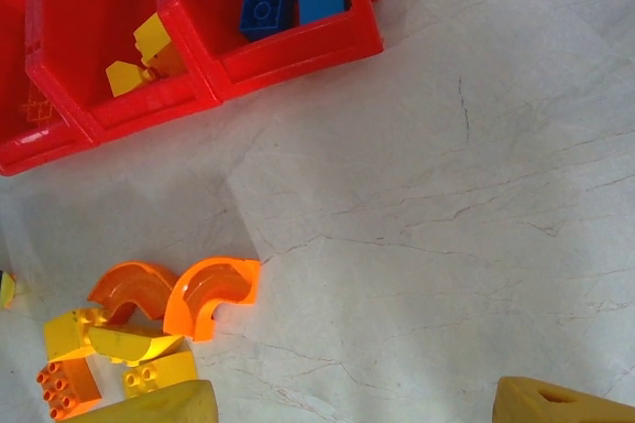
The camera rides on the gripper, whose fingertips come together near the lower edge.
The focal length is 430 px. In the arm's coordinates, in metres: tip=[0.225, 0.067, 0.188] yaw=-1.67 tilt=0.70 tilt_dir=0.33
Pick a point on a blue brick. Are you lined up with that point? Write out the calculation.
Blue brick: at (267, 7)
Going straight down, the gripper lands at: (453, 343)
Gap right in the image ≈ -0.113 m
Gap up in the image ≈ 0.234 m
Image right, in the arm's axes = (cos(yaw), sin(yaw)) = (cos(-1.67), sin(-1.67)) = (-0.099, -0.995)
Image up, in the arm's axes = (-sin(yaw), cos(yaw)) = (0.995, -0.099)
Move = gap right * image right + gap up * image up = -0.113 * (-0.099, -0.995) + 0.234 * (0.995, -0.099) = (0.244, 0.089) m
New position = tip + move = (0.225, 0.067) + (0.244, 0.089) = (0.469, 0.156) m
Distance to move = sqrt(0.244^2 + 0.089^2) = 0.260 m
Lined up (within 0.02 m)? 0.260 >= 0.02, so no
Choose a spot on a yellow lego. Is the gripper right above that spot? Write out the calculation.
Yellow lego: at (174, 369)
Going straight down, the gripper lands at: (453, 343)
Gap right in the image ≈ -0.199 m
Gap up in the image ≈ -0.021 m
Image right, in the arm's axes = (cos(yaw), sin(yaw)) = (cos(-1.67), sin(-1.67)) = (-0.099, -0.995)
Image up, in the arm's axes = (-sin(yaw), cos(yaw)) = (0.995, -0.099)
Move = gap right * image right + gap up * image up = -0.199 * (-0.099, -0.995) + (-0.021) * (0.995, -0.099) = (-0.001, 0.200) m
New position = tip + move = (0.225, 0.067) + (-0.001, 0.200) = (0.224, 0.267) m
Distance to move = sqrt((-0.001)^2 + 0.200^2) = 0.200 m
Lined up (within 0.02 m)? 0.200 >= 0.02, so no
